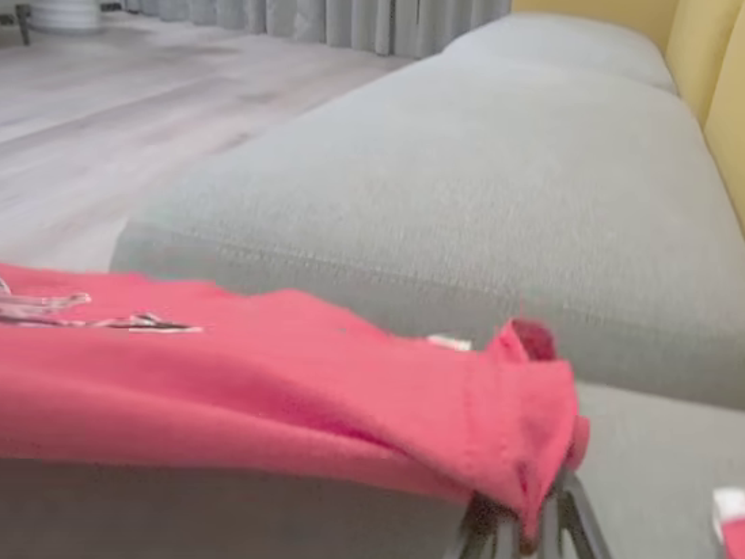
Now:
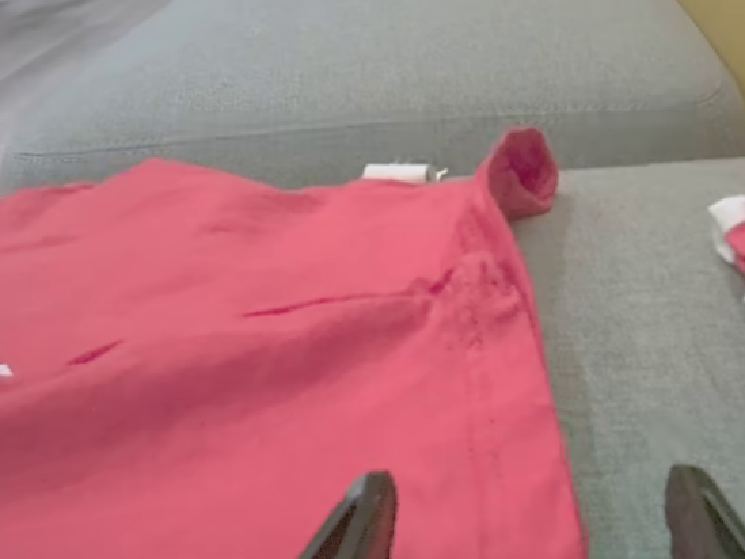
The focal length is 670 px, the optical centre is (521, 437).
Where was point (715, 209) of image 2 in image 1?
[718, 497]
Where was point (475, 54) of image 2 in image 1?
[558, 249]
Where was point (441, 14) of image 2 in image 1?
[538, 202]
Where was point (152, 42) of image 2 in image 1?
[287, 157]
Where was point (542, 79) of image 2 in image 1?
[609, 286]
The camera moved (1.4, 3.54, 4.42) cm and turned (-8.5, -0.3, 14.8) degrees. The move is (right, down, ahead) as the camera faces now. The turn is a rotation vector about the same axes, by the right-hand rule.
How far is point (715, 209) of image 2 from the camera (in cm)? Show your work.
Same point in image 1: (718, 497)
Lens distortion: small
Corrected for the turn = (718, 497) rotated by (8.5, 0.3, -14.8) degrees = (718, 345)
Parallax in y = 345 - 209 = 136 px
Pixels from centre = 345 - 437 = -92 px
Depth = (focal length × move down - pixels from centre × move ahead) / parallax = (670 × 3.54 - (-92) × 4.42) / 136 = (2371.8 - (-406.64)) / 136 = 2778.44 / 136 = 20.4 cm
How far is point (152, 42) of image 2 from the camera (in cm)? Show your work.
Same point in image 1: (287, 157)
Lens distortion: too large to triangulate
Estimated depth ≈ 51.9 cm
